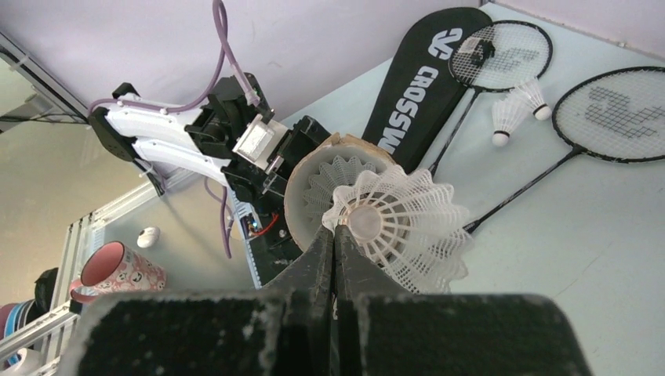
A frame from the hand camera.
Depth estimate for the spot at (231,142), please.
It's roughly 494mm from the lens.
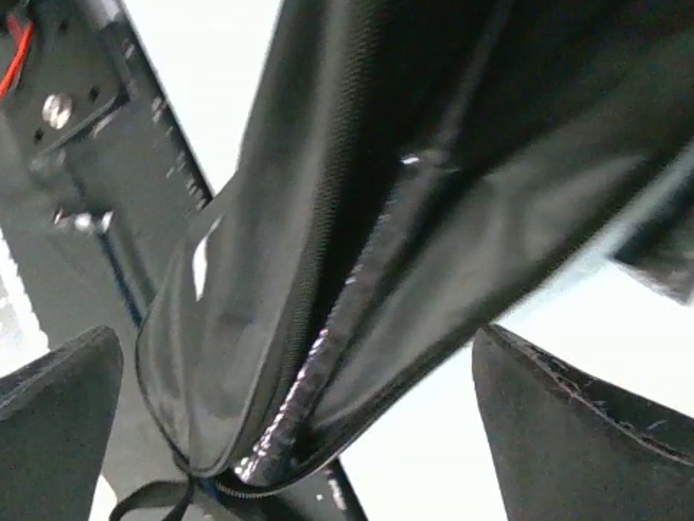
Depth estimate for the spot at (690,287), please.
It's roughly 231mm from the lens.
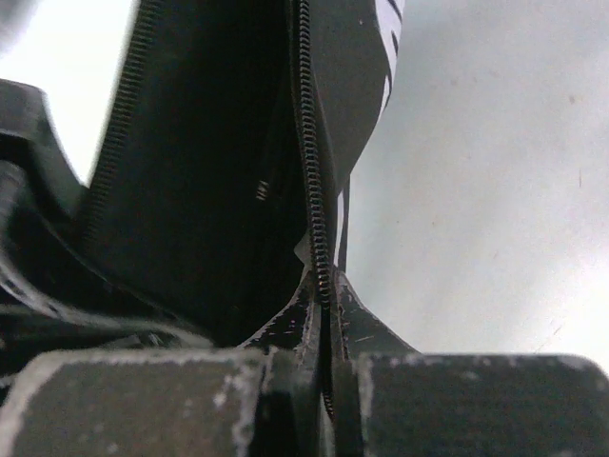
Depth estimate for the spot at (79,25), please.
It's roughly 331mm from the lens.
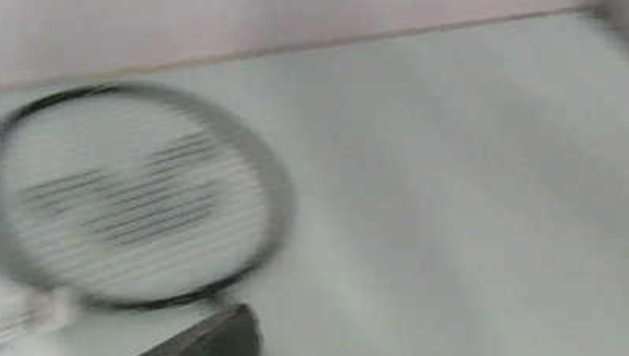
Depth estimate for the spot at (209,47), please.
It's roughly 684mm from the lens.
